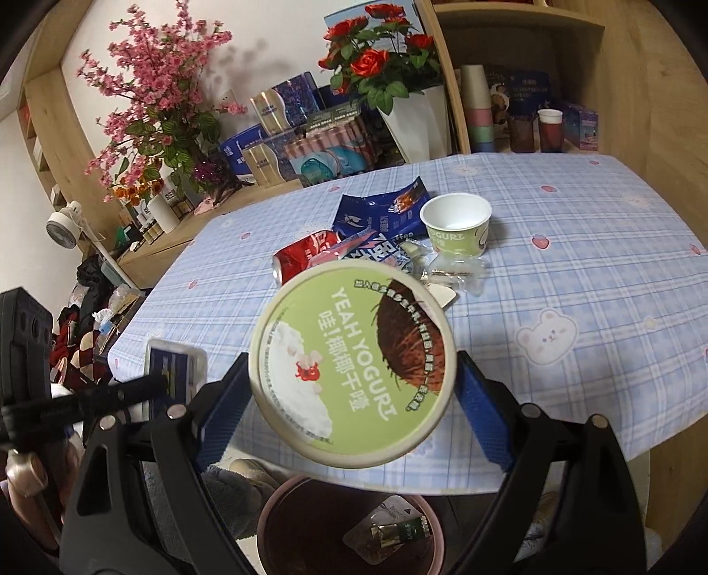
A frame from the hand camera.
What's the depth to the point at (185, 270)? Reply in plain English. Seen from the camera, the point at (185, 270) lies at a depth of 22.9 inches.
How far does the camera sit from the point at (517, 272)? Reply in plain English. The point at (517, 272) sits 10.6 inches from the camera.
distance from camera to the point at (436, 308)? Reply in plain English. The range from the camera to the point at (436, 308) is 4.0 inches.
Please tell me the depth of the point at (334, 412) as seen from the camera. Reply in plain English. From where the picture was taken, the point at (334, 412) is about 3.5 inches away.
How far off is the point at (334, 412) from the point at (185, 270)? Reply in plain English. From the point at (185, 270) to the point at (334, 412) it is 25.4 inches.
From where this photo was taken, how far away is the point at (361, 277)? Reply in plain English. The point at (361, 277) is at a depth of 4.2 inches.
